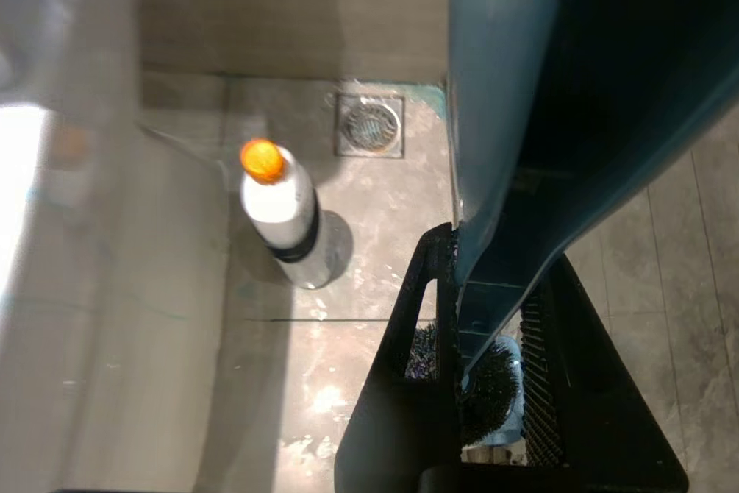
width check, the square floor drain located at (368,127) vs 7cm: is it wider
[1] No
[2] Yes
[2]

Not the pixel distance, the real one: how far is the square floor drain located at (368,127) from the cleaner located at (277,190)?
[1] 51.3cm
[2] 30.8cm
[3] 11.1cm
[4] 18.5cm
[2]

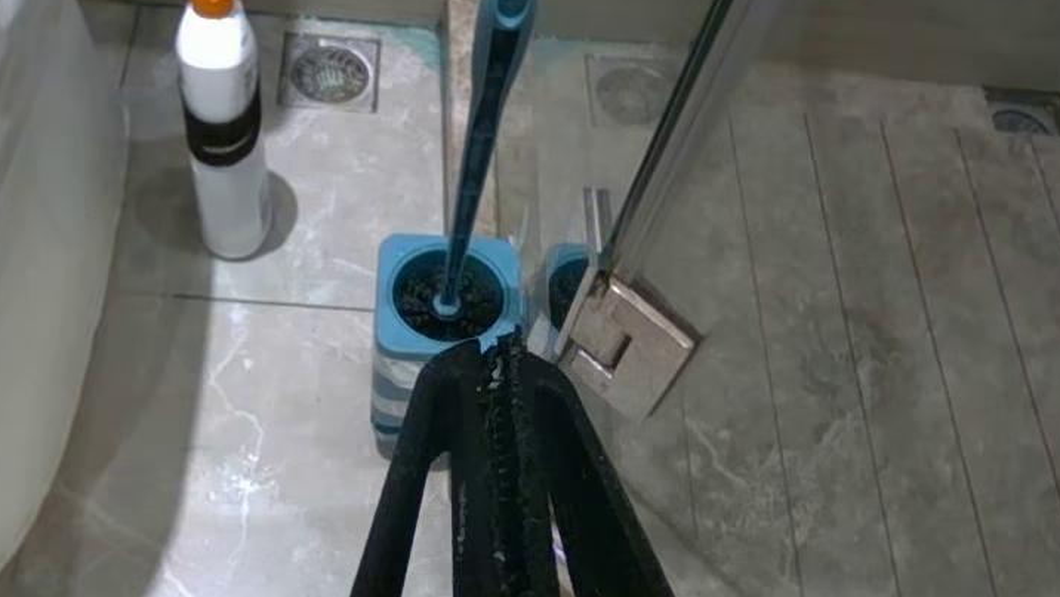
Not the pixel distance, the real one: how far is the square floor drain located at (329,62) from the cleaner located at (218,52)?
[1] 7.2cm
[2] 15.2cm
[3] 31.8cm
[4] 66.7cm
[3]

